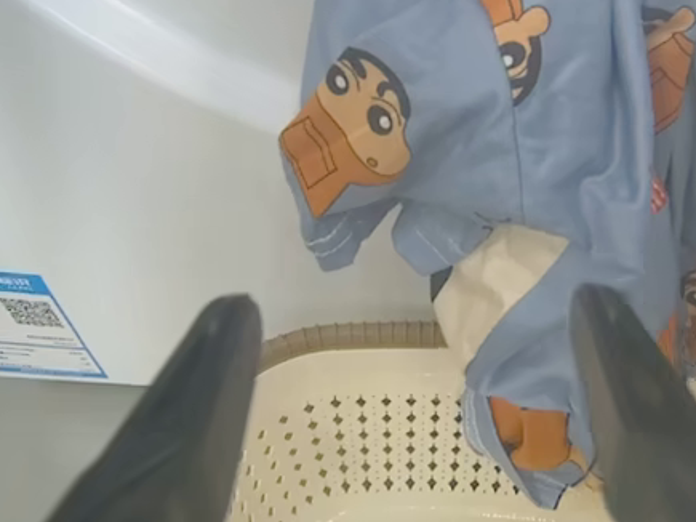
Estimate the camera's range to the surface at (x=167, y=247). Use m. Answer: 0.362 metres.
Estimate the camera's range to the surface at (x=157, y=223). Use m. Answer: 0.348 metres.
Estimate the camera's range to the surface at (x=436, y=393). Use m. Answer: 0.396 metres.
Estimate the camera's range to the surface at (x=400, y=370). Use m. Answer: 0.382 metres.
